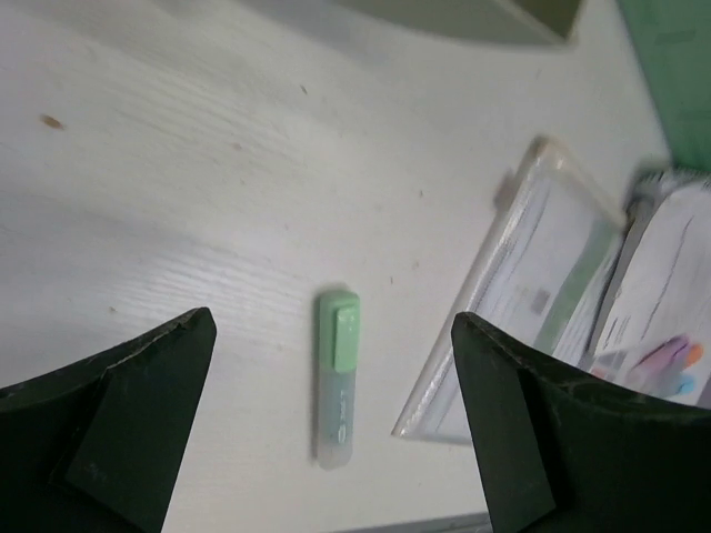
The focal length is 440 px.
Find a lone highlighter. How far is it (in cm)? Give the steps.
Location: (339, 379)
Opposite edges: (319, 379), (354, 380)
Size in the image = sqrt((354 - 319)**2 + (380 - 379)**2) = 35 px
True size ~ 2.2 cm
Distance from the camera = focal length * true size / size in the image = 440 * 2.2 / 35 = 27.7 cm
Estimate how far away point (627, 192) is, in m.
0.380
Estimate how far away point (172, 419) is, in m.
0.118
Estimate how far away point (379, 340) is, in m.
0.279
